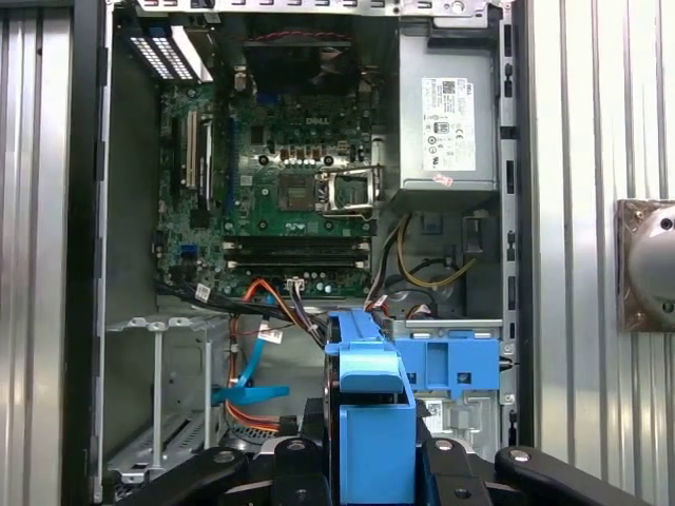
estimated depth of the spot at pixel (94, 169): 12.6 inches
distance from camera to the blue bracket located at (372, 422): 4.6 inches
est. distance the blue bracket located at (372, 422) to the spot at pixel (118, 407): 13.4 inches
